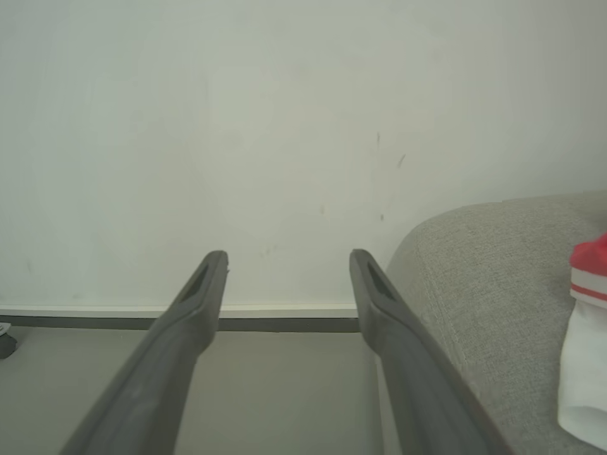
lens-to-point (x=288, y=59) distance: 40.7 centimetres
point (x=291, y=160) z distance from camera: 46.5 centimetres
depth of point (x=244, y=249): 54.9 centimetres
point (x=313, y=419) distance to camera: 46.7 centimetres
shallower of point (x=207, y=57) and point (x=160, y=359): Point (x=160, y=359)
